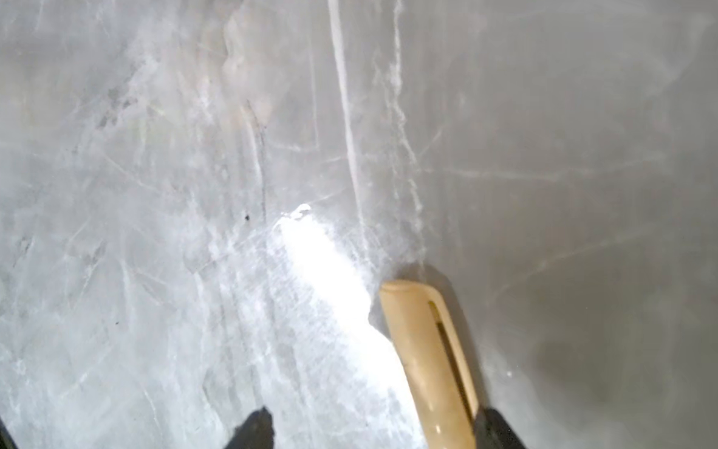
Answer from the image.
Compute the depth of point [590, 96] in camera coordinates. Reply in plain English.
The range from the camera to point [590, 96] is 9.8 centimetres.
the depth at the short tan tube cap at [432, 386]? Reply in plain English.
In camera coordinates, the short tan tube cap at [432, 386] has a depth of 11.8 centimetres.
I need the actual distance from point [452, 367] to the short tan tube cap at [432, 386], not the on-screen one. Reply in plain English.
Measured in 3D, the distance from point [452, 367] to the short tan tube cap at [432, 386] is 0.7 centimetres.
Where along the depth axis is point [566, 135], counting from the camera? Reply in plain English.
By my estimate, point [566, 135] is 10.1 centimetres from the camera.
